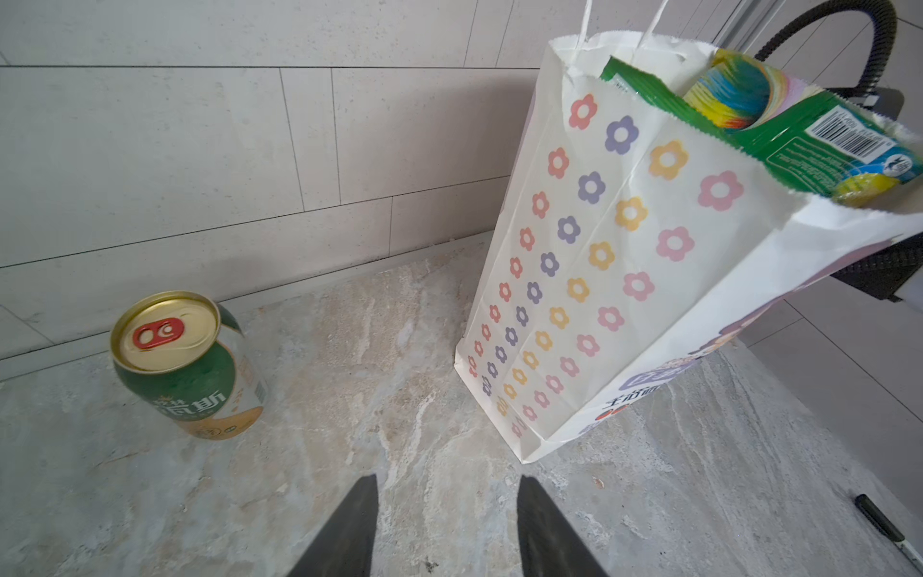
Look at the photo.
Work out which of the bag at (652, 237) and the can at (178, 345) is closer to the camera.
the bag
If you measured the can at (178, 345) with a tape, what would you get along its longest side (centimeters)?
approximately 11.7 cm
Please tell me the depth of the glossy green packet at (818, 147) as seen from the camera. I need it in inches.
approximately 7.0 in
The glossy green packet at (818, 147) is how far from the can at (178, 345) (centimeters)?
approximately 38.3 cm
